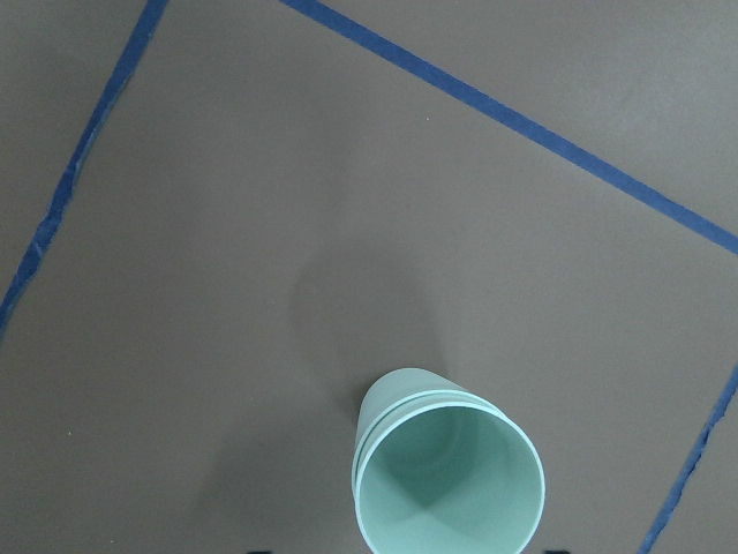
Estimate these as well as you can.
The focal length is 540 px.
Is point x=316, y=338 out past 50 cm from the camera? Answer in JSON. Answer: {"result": false}
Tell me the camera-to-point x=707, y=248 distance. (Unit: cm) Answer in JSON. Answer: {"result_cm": 32.4}
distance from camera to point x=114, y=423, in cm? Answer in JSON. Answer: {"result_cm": 29.8}
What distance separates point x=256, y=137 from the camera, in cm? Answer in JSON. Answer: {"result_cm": 29.4}
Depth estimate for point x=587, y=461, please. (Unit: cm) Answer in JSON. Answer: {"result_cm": 32.8}
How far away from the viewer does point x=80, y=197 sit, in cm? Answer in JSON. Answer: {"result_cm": 28.7}
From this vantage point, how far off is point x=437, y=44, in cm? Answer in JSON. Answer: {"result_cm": 29.9}
